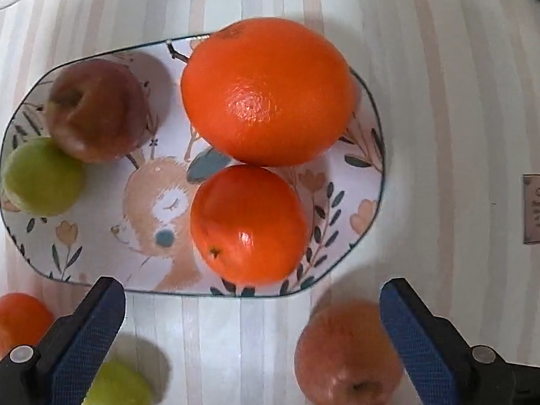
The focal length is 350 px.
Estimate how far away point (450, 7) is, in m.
0.20
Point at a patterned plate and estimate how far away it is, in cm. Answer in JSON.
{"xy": [366, 220], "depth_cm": 17.7}
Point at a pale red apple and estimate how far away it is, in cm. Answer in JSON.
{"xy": [346, 356], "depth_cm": 14.6}
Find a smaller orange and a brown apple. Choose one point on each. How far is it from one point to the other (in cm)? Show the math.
Smaller orange: at (248, 226), depth ≈ 15.2 cm
Brown apple: at (96, 109), depth ≈ 17.2 cm
Offset in the image plane ≈ 10.1 cm
Depth offset = 17.2 - 15.2 = 2.0 cm
Total distance = √(offset in the image plane² + depth offset²) = √(10.1² + 2.0²) = 10.3 cm
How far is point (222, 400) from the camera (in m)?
0.21
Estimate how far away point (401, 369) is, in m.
0.15
